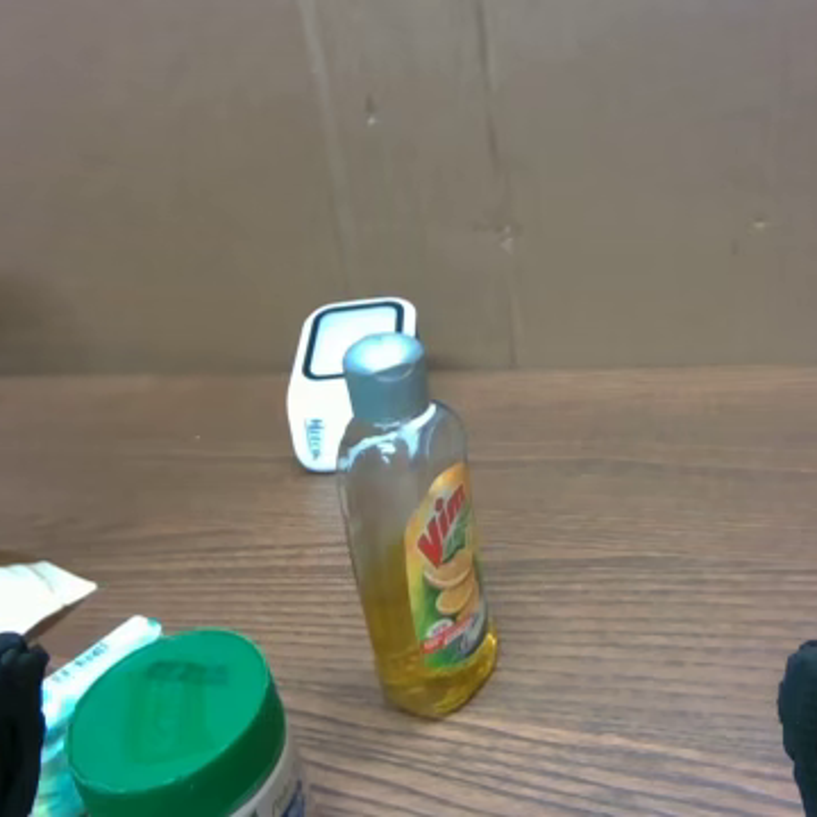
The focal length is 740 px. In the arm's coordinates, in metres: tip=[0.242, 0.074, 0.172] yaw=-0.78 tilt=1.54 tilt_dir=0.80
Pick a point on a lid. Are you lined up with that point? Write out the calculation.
Lid: pixel (178, 722)
Going straight down, the gripper lands: below the picture
Error right in the picture ~ -0.096 m
Error up in the picture ~ 0.091 m
Picture right, in the arm's axes = (cos(yaw), sin(yaw)) = (cos(-0.78), sin(-0.78)) = (0.711, -0.703)
Picture up, in the arm's axes = (-sin(yaw), cos(yaw)) = (0.703, 0.711)
Move = error right * picture right + error up * picture up = -0.096 * (0.711, -0.703) + 0.091 * (0.703, 0.711) = (-0.004, 0.132) m
Target = tip + move = (0.242, 0.074) + (-0.004, 0.132) = (0.238, 0.206) m
Length of the move = sqrt((-0.004)**2 + 0.132**2) = 0.132 m
Lined up (within 0.02 m)? 0.132 >= 0.02, so no
